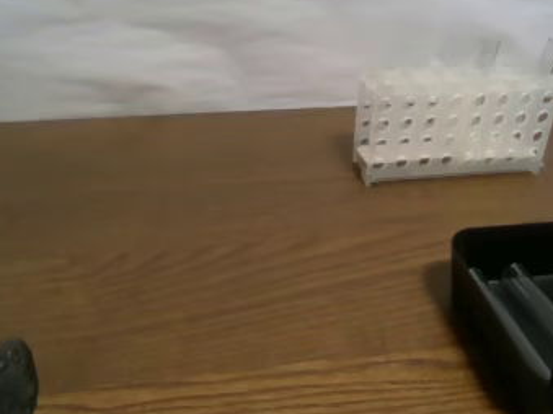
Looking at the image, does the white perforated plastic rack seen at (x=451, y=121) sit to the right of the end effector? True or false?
true
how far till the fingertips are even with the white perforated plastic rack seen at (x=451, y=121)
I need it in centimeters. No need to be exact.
approximately 38 cm
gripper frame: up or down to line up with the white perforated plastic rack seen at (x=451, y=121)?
down
